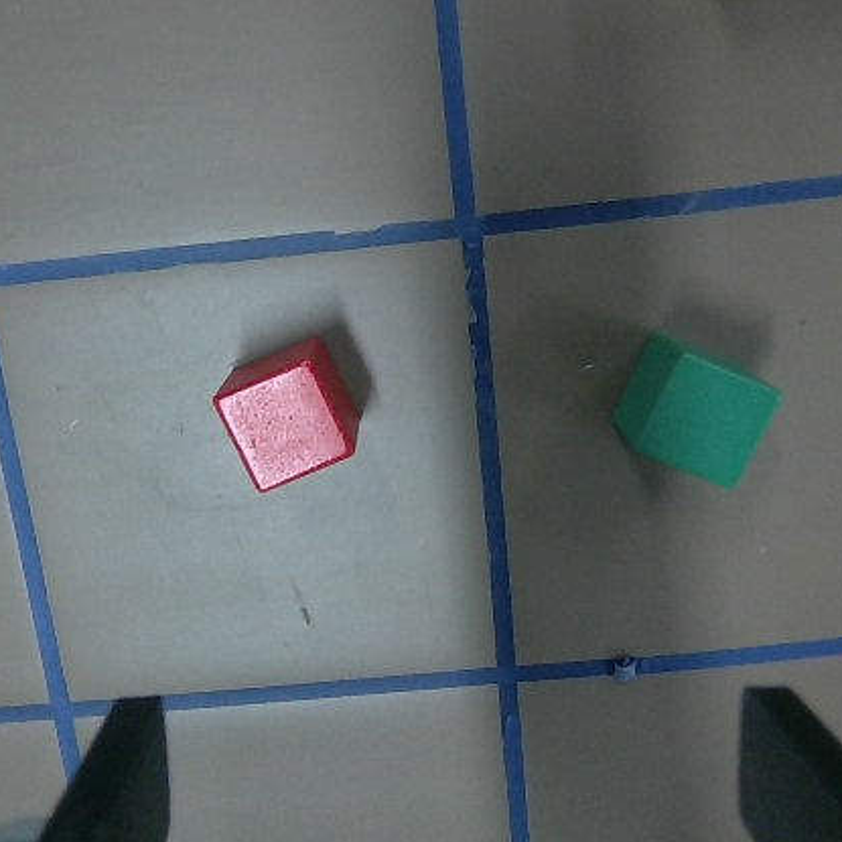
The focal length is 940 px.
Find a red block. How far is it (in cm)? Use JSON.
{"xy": [289, 410], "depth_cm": 41.7}
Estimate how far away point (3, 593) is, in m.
0.495
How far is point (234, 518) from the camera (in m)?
0.482
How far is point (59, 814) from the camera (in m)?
0.113
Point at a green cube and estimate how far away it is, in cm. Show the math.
Position in the image: (694, 412)
Opposite edges: (629, 382), (757, 442)
Size in pixels = √((757 − 629)² + (442 − 382)²) = 141 px
Physical size ≈ 6.3 cm
Depth = focal length × physical size ÷ size in pixels = 940 × 6.3 ÷ 141 = 42.0 cm
